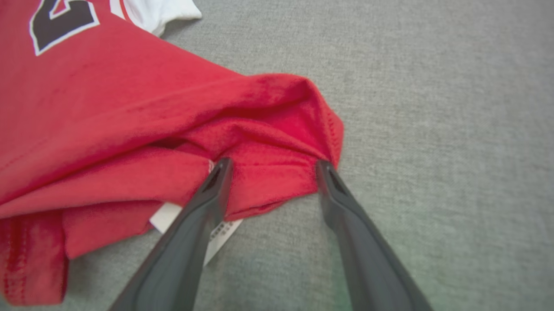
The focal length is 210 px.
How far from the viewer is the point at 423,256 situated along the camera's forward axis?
7.7cm

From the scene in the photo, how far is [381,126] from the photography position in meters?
0.103

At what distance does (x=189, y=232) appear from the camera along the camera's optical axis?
68 mm

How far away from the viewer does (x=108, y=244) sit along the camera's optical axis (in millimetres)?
95

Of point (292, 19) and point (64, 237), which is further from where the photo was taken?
point (292, 19)

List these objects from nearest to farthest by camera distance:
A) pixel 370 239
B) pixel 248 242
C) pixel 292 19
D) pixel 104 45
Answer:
pixel 370 239
pixel 248 242
pixel 104 45
pixel 292 19

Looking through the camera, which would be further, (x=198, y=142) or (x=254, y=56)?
(x=254, y=56)

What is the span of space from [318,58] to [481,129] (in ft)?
0.298

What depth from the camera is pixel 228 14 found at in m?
0.154

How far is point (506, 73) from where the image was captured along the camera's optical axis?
112mm

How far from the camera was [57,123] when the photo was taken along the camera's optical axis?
0.098m

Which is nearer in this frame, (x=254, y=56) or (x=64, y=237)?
(x=64, y=237)

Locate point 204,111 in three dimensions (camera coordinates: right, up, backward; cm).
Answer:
(-3.3, 2.0, -9.6)

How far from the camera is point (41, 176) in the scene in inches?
3.21

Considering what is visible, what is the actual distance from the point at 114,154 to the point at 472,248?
14.9 centimetres

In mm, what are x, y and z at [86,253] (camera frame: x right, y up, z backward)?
(-88, -46, -94)

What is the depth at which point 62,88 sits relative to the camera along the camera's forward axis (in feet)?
0.344

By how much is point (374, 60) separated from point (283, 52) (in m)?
0.054

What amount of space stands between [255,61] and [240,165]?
6.8 cm

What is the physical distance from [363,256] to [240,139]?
72 mm

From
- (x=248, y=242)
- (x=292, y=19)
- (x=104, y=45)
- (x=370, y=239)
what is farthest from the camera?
(x=292, y=19)

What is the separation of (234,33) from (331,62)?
0.070m

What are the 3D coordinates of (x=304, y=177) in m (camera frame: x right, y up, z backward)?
(0.013, -0.010, -0.100)
